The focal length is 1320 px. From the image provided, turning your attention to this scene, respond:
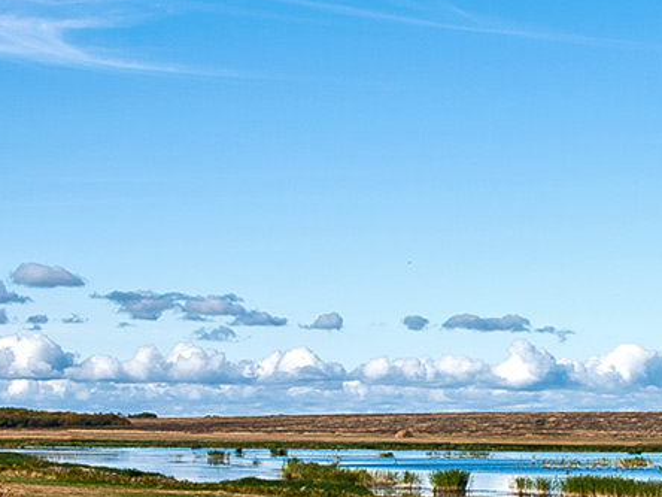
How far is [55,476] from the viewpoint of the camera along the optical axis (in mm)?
62224

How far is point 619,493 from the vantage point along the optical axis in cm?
5339

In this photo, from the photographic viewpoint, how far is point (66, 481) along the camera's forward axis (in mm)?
59337

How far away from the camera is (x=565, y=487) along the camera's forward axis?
57.0m

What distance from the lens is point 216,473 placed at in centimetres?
7972

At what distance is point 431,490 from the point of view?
202 feet

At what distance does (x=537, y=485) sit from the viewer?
199 feet

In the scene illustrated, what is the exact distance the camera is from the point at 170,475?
250ft
